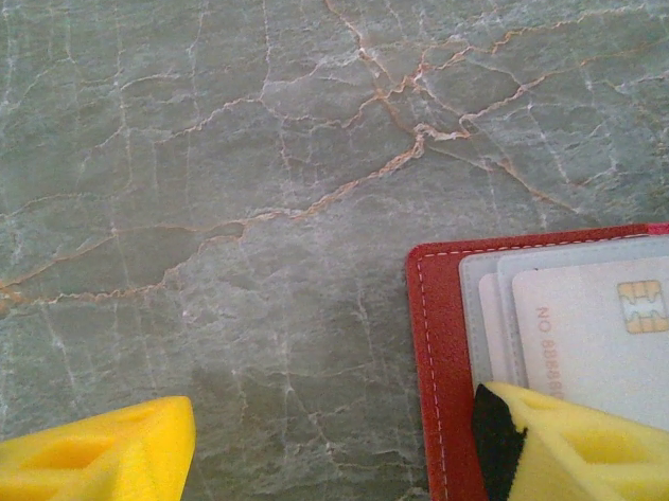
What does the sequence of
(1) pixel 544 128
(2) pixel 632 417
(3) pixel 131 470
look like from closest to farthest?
(3) pixel 131 470, (2) pixel 632 417, (1) pixel 544 128

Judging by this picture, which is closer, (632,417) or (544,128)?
(632,417)

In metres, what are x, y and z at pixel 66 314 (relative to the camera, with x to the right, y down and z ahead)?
(-0.074, 0.018, 0.113)

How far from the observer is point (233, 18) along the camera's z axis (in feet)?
0.401

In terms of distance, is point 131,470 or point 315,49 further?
point 315,49

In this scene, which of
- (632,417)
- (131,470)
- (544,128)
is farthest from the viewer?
(544,128)

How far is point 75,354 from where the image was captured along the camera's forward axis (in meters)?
0.111

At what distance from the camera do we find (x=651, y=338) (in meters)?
0.091

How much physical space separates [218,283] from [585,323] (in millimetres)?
89

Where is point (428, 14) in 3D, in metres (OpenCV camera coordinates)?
(0.027, -0.067, 0.118)

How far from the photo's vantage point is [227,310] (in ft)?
0.360

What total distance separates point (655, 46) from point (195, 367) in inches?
5.84

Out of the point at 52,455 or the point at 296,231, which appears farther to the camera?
the point at 296,231

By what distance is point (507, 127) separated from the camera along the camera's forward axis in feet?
0.365

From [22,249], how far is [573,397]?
14.7 centimetres

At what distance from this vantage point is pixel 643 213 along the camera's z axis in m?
0.105

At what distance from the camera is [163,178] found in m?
0.116

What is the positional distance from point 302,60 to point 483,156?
0.057 m

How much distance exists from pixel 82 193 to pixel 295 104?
6.6 cm

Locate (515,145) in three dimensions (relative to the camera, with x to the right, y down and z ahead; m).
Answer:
(0.048, -0.028, 0.110)

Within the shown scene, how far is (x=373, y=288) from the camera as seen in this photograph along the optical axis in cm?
10.8

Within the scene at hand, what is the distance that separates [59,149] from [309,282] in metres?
0.084

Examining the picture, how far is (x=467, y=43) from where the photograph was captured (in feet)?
0.379
